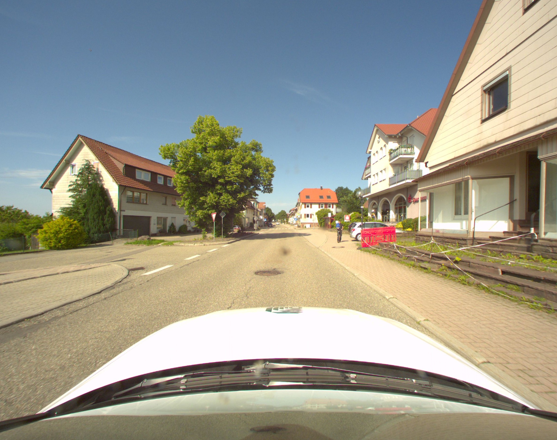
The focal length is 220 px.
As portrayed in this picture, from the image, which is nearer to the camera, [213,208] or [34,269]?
[34,269]

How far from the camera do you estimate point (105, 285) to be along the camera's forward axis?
5932 mm

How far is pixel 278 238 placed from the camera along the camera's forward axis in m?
25.8

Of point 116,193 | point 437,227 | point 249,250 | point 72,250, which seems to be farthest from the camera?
point 116,193

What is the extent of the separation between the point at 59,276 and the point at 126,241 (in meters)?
18.0

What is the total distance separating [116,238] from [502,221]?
1157 inches

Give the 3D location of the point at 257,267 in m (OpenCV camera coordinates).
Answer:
(-0.74, 1.69, 8.07)

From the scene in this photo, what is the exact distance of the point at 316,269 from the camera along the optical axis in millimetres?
7312

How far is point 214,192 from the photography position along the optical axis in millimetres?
19610

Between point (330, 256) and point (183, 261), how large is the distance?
6566 mm

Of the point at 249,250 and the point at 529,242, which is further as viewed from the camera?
the point at 249,250

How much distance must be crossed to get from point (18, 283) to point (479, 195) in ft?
48.9

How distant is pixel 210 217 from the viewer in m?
21.7

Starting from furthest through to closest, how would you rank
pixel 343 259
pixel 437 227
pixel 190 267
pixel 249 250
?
pixel 249 250 → pixel 437 227 → pixel 343 259 → pixel 190 267

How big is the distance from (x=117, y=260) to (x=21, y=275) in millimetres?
3765

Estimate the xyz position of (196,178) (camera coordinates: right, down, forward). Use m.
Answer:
(-7.45, -3.72, 20.56)

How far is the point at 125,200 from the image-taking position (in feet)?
79.9

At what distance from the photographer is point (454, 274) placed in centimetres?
560

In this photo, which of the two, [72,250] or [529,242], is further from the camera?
[72,250]

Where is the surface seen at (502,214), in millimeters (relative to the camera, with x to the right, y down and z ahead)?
(7575, -196, 7482)

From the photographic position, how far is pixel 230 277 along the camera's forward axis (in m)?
6.55

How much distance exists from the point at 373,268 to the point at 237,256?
21.5 ft

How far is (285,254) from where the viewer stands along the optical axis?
11558mm
